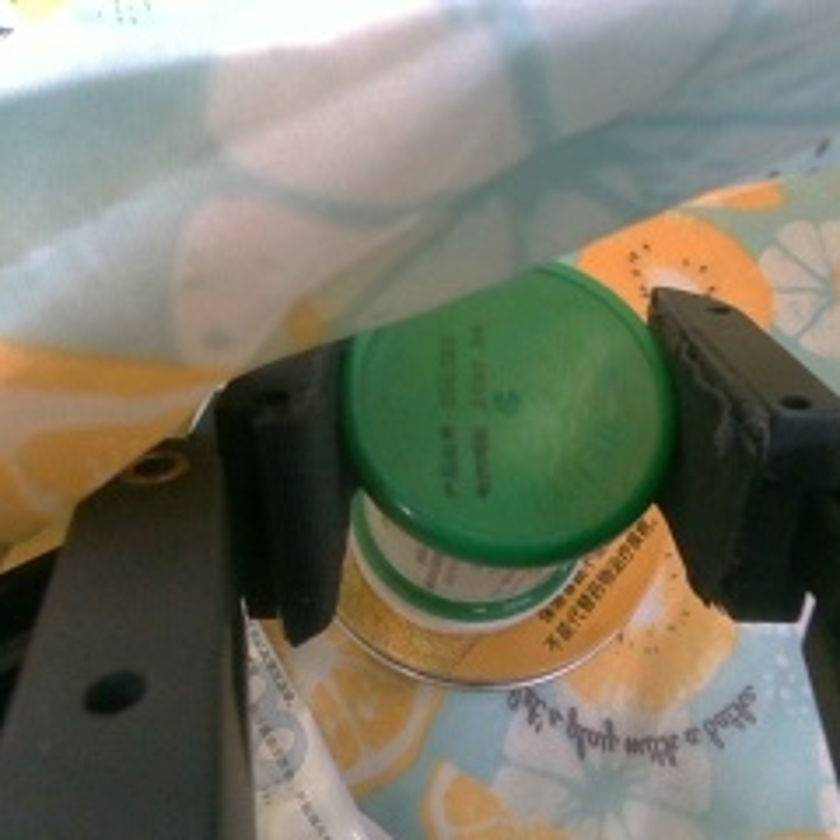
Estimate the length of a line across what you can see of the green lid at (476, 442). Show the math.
Physical size ≈ 3.5 cm
Opposite edges: (366, 484), (668, 371)
Size in the image = √((668 - 366)² + (484 - 371)²) = 322 px
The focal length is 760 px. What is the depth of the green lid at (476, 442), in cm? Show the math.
Distance = focal length · physical size / size in the image = 760 · 3.5 / 322 = 8.3 cm
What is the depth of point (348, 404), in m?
0.081
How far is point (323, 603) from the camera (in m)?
0.085
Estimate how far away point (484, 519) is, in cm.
7.6
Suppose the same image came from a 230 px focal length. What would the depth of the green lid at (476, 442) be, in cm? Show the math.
Distance = focal length · physical size / size in the image = 230 · 3.5 / 322 = 2.5 cm
